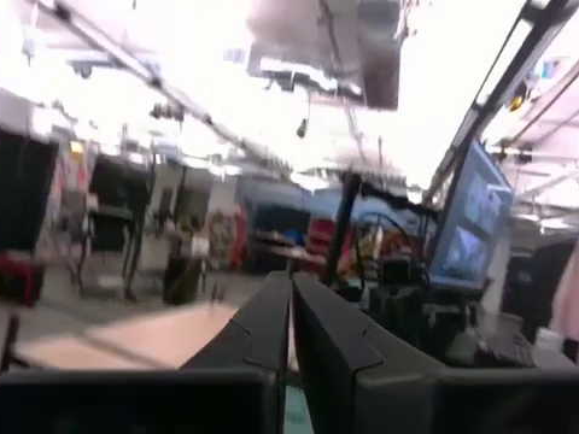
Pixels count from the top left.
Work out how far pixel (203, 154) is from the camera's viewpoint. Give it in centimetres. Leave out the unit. 423.9
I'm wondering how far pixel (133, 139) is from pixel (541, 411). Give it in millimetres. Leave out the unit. 4427
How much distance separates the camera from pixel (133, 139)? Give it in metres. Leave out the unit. 4.041
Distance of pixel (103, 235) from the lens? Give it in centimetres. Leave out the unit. 374.9
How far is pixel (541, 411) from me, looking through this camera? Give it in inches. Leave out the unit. 1.5
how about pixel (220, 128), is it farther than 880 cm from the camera no
